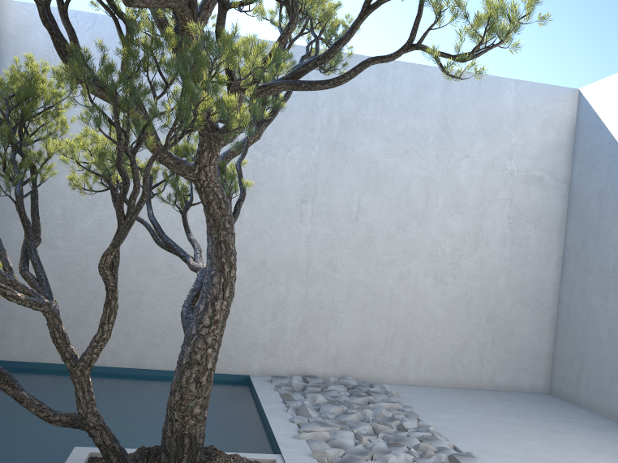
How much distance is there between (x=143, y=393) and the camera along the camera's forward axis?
5.04m

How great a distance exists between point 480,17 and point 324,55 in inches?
21.5

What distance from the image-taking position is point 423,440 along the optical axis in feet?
13.2

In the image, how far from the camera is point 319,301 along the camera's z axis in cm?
601

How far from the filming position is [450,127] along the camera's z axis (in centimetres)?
622

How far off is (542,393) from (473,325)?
0.89m

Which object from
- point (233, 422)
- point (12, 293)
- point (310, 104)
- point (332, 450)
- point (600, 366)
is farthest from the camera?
point (310, 104)

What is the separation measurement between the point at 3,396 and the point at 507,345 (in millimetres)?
4048

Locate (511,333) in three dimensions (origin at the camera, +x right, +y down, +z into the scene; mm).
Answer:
(1799, 907, 6262)

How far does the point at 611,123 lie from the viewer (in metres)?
5.81

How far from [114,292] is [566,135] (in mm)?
4837

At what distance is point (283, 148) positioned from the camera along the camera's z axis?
5989 millimetres

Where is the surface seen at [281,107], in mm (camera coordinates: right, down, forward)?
(-130, -581, 3420)

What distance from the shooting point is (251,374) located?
590 cm

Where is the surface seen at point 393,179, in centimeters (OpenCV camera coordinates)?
(72, -44, 613)

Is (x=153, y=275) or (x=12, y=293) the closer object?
(x=12, y=293)

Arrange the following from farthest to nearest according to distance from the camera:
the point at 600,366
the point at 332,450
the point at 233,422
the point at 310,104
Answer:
1. the point at 310,104
2. the point at 600,366
3. the point at 233,422
4. the point at 332,450

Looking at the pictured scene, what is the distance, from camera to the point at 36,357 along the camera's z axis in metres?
5.66

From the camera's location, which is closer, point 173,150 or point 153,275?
point 173,150

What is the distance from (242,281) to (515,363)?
8.29ft

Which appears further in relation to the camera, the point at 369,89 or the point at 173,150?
the point at 369,89

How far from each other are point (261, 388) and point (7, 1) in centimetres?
352

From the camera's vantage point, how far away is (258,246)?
594 centimetres
